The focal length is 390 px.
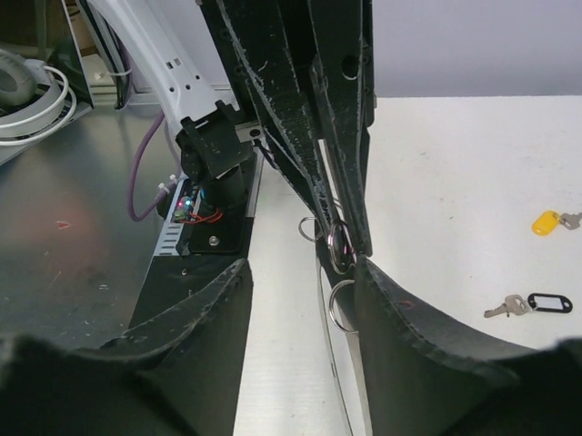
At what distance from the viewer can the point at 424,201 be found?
0.554 m

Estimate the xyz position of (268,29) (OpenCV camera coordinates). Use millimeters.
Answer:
(-9, -76, 159)

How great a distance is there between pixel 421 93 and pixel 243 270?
0.741 meters

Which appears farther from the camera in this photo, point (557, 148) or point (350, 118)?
point (557, 148)

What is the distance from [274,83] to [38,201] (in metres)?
0.585

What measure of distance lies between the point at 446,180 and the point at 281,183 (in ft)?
0.809

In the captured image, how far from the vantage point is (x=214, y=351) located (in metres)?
0.089

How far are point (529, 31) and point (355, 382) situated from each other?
0.662 m

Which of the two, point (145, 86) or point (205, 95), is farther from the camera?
point (145, 86)

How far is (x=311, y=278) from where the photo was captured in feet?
1.599

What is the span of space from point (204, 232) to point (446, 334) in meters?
0.486

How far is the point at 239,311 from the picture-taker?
120 mm

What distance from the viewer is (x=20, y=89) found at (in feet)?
2.395

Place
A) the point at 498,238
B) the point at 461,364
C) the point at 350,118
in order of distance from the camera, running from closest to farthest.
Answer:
the point at 461,364 → the point at 350,118 → the point at 498,238

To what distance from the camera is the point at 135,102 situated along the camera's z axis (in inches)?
30.27

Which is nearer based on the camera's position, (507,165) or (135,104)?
(507,165)

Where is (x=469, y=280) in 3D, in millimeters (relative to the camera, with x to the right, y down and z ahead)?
(218, 76, 467)

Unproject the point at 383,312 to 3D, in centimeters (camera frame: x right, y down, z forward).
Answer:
(2.2, 2.3, 9.4)

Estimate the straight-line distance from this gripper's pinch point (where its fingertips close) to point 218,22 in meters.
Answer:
0.114

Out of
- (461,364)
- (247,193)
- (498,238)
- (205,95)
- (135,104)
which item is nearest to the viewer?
(461,364)

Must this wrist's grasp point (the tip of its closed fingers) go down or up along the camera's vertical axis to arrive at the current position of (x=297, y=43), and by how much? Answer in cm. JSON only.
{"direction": "up", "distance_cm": 9.3}

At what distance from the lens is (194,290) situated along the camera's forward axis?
0.487m

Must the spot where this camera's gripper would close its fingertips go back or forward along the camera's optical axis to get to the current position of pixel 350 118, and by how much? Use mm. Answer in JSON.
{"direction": "forward", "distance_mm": 20}

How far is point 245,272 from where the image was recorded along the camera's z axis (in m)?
0.129

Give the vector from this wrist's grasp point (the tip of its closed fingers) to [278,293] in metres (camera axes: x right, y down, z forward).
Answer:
(-0.019, 0.073, 0.327)

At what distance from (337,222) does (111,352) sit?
4.83 inches

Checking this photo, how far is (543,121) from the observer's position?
65.1 centimetres
